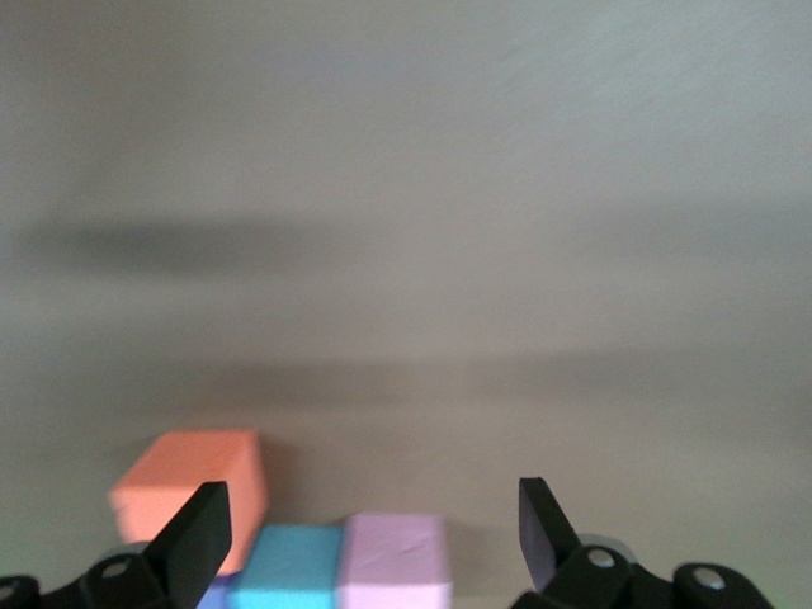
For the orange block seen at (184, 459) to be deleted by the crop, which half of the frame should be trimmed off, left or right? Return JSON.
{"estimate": "left"}
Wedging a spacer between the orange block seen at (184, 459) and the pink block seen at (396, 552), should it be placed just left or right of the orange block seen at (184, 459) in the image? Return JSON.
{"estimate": "right"}
